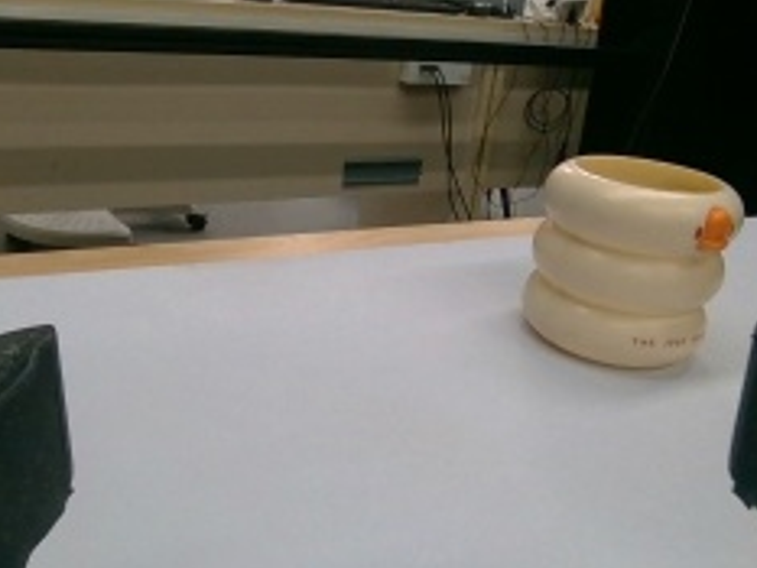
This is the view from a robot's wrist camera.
(1) Determine the physical width of the cup @ (638, 228). No need to be exact.
Solution: 98 mm
(2) Guess how far the cup @ (638, 228) is from the lens. No need to be exact.
Solution: 351 mm
